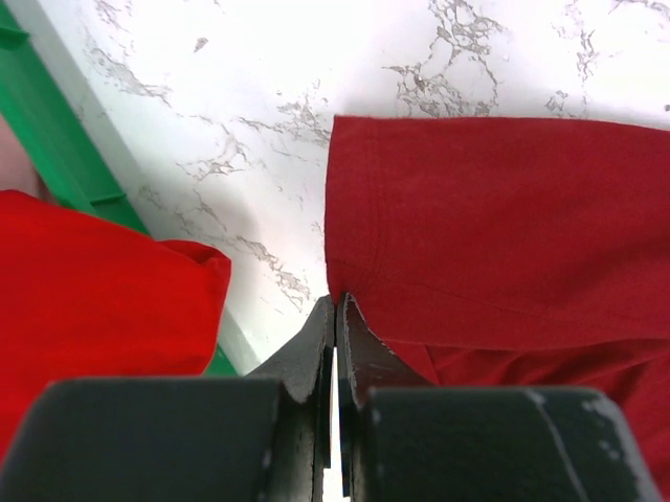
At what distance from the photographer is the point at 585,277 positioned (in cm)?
22.0

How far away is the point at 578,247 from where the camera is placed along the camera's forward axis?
0.22 metres

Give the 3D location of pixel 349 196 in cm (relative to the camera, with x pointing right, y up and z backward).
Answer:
(0.4, 3.0, -21.9)

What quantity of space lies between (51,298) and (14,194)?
7.3cm

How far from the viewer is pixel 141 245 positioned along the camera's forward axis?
238 millimetres

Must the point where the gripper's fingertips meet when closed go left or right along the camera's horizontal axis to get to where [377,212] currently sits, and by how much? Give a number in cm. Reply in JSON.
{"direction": "right", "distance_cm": 2.1}

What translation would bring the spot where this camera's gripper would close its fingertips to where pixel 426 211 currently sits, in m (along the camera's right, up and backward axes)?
(0.047, 0.040, -0.068)

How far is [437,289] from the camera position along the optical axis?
0.734 feet

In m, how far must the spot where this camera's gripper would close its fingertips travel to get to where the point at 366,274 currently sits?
0.08

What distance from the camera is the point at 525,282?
22.2 cm

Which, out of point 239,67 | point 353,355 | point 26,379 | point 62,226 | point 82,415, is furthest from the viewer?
point 239,67

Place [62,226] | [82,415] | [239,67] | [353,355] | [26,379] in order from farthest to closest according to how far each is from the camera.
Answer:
[239,67]
[62,226]
[26,379]
[353,355]
[82,415]

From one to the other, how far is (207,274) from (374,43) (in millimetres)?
170

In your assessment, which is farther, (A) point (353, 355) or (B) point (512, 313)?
(B) point (512, 313)

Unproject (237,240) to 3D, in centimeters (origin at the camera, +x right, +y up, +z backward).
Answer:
(-7.6, 0.9, -30.0)

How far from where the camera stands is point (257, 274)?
0.30 m

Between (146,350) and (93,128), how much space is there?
178 millimetres

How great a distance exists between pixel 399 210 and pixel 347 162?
0.04 metres

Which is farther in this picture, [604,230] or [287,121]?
[287,121]

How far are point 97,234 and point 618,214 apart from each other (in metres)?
0.29

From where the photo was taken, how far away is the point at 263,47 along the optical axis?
0.26 meters

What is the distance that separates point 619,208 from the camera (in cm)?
21.6

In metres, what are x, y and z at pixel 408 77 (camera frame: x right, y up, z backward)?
(0.041, 0.106, -0.247)

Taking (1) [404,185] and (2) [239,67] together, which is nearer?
(1) [404,185]

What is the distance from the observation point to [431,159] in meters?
0.22

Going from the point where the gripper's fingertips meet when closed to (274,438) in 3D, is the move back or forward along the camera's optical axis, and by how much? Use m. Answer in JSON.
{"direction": "back", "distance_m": 0.113}

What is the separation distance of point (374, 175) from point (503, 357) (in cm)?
14.2
